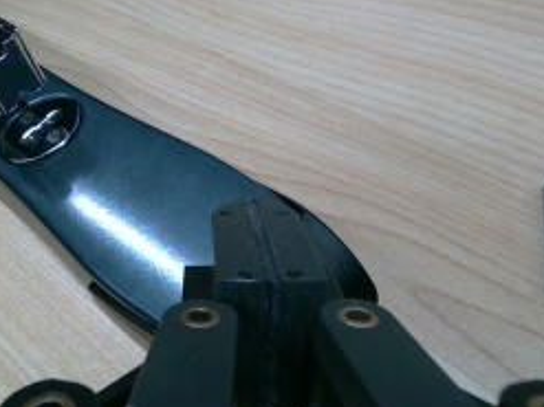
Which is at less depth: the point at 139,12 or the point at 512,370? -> the point at 512,370
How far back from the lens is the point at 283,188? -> 14.6 centimeters
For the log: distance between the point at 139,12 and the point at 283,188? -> 10.9 centimeters
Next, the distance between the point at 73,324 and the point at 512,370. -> 10.8 centimeters
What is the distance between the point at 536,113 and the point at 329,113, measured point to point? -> 6.2 centimeters
